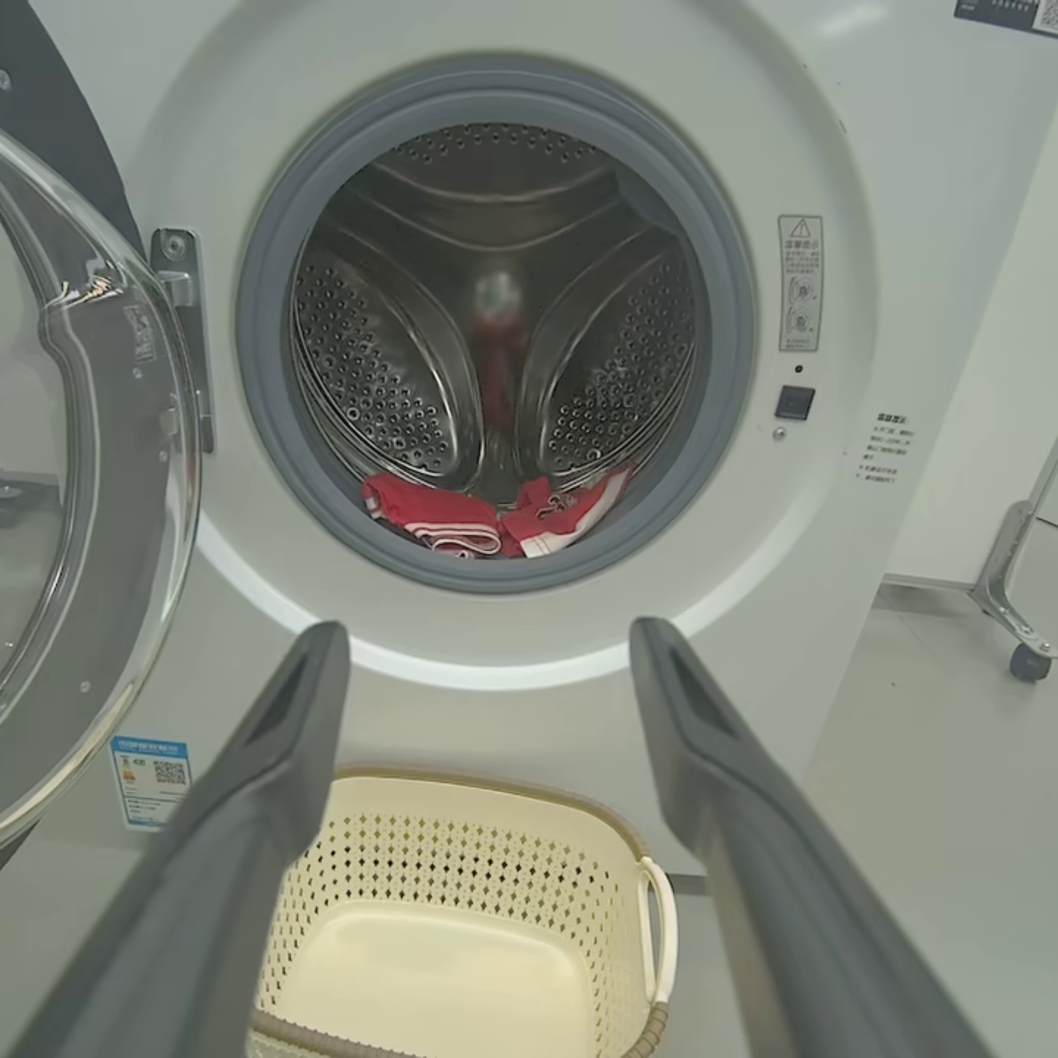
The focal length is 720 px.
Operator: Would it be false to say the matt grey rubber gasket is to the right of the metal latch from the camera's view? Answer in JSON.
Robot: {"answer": "no"}
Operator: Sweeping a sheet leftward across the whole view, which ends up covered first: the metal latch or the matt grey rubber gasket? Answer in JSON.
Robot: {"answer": "the matt grey rubber gasket"}
